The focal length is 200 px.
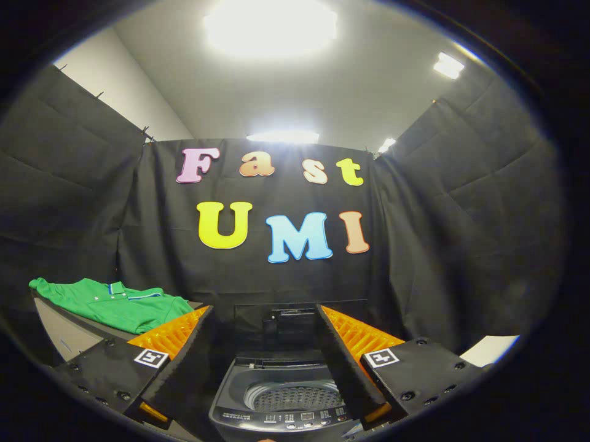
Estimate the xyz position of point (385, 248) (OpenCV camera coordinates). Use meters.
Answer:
(0.572, 0.193, 1.170)

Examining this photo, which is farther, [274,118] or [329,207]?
[274,118]

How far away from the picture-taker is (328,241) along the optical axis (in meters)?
1.15

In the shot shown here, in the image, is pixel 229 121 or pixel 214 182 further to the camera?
pixel 229 121

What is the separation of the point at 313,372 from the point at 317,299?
633 millimetres

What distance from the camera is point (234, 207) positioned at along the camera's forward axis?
1150 mm

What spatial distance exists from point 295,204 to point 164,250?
2.716 feet

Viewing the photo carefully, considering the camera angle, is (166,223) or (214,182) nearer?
(166,223)

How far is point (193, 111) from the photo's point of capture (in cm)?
203.4

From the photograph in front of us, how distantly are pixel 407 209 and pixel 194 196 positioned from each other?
1.34m

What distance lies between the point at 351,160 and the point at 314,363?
1520mm

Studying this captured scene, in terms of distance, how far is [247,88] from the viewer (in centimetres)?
179.7

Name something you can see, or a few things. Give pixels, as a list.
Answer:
- small grey top-loading washing machine (279, 406)
- green polo shirt (117, 304)

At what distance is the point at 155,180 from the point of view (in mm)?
1022

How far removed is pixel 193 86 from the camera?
62.47 inches

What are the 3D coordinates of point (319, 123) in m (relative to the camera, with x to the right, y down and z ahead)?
(0.385, -1.543, 2.477)

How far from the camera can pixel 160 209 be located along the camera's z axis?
3.238 feet

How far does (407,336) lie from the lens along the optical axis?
0.77 m
